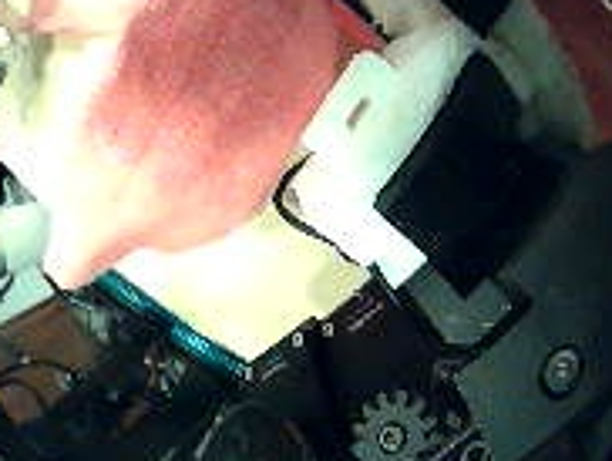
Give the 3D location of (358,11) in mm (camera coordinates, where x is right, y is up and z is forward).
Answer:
(43, 129, 126)

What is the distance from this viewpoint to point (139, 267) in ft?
0.726

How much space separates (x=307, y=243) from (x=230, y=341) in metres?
0.130

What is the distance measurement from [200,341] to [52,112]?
1.171 ft

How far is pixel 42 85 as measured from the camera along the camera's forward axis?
0.160m

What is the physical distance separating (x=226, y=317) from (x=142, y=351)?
0.563 feet

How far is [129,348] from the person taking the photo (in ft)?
0.864

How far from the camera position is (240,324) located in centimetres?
22.2

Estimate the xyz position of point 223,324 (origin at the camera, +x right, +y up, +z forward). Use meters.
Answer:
(-0.072, -0.091, 0.226)

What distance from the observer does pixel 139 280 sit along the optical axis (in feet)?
0.749

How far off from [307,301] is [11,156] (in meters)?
0.482

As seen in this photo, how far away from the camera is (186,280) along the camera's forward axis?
0.215 metres

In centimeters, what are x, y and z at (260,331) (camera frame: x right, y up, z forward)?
(-3.6, -9.1, 22.0)

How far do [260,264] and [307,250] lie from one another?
0.039m

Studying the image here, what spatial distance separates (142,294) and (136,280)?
10.1 cm

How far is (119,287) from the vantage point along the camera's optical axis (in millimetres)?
317

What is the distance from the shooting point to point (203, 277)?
8.30 inches

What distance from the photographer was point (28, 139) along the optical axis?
0.189 m
